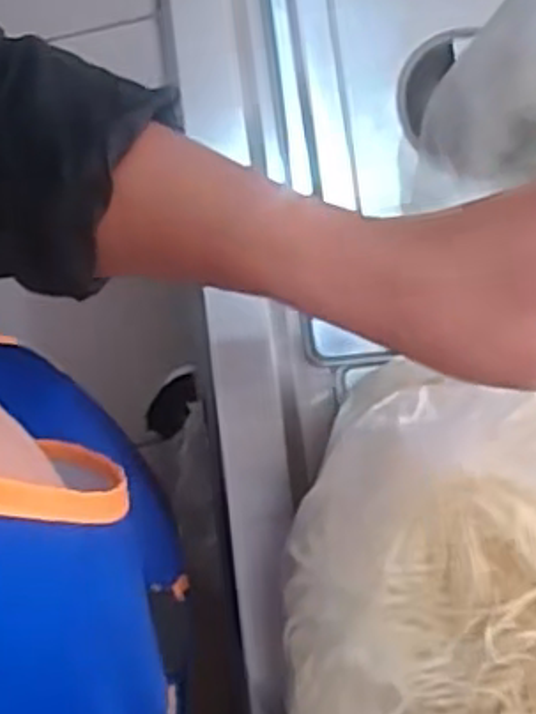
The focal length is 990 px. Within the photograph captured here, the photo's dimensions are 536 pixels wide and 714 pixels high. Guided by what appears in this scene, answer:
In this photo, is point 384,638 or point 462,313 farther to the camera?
point 384,638

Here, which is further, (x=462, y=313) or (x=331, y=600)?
(x=331, y=600)

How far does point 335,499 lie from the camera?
526mm

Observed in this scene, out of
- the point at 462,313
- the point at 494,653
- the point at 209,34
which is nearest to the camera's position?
the point at 462,313

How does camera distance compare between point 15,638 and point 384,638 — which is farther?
point 384,638

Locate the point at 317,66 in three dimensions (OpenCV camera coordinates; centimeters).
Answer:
(3.4, -19.6, 66.0)

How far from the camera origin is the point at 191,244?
36.8cm

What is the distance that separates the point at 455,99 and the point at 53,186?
0.334m

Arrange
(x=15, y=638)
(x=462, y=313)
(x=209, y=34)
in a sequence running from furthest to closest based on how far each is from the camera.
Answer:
(x=209, y=34), (x=462, y=313), (x=15, y=638)

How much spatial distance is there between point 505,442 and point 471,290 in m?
0.196

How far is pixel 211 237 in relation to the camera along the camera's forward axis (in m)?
0.364

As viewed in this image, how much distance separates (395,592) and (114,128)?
11.17 inches

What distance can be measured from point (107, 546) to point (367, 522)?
23.5cm

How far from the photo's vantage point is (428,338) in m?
0.344

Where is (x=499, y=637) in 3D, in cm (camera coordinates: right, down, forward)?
(10.7, 12.9, 50.0)

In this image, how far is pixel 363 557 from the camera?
51.8cm

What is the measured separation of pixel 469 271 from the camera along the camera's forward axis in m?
0.334

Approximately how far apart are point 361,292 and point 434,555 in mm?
218

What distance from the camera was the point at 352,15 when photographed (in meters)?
0.668

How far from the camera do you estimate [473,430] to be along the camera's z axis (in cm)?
51.4

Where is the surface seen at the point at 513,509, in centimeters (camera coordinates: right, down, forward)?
(11.6, 7.1, 50.2)

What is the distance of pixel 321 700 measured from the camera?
0.519 meters

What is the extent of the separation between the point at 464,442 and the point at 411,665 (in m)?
0.112
